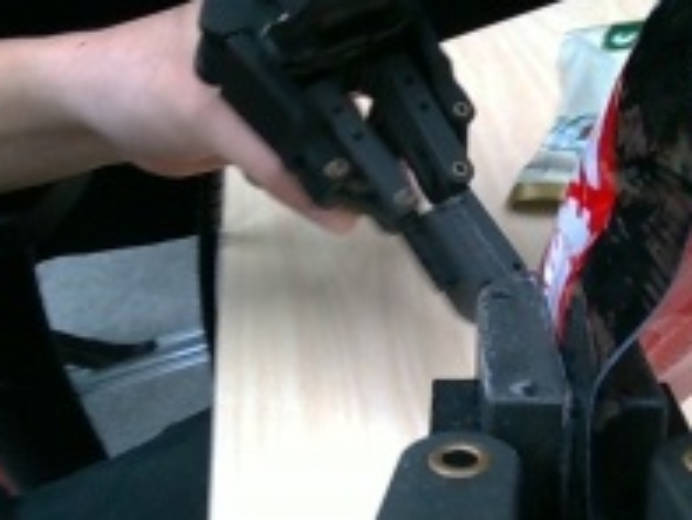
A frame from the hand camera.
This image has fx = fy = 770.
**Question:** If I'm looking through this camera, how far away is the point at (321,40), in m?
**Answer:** I'd say 0.238 m.

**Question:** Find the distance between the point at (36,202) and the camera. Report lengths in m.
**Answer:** About 0.392 m from the camera.

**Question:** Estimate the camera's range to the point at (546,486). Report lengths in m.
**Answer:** It's about 0.074 m away.

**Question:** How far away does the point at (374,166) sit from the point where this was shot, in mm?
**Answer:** It's about 236 mm away.

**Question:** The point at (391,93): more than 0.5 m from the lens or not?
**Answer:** No

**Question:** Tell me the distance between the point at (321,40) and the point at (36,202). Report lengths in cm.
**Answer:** I get 21.0 cm.

